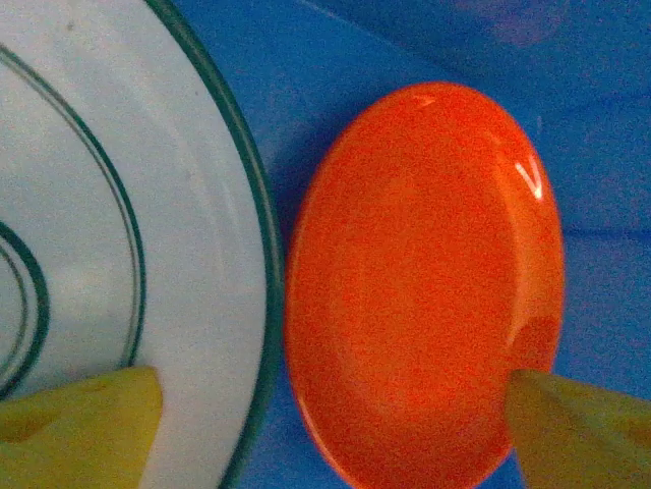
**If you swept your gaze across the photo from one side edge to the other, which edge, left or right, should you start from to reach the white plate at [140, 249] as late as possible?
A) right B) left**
A) right

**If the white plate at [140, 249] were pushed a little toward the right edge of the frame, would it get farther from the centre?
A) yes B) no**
B) no

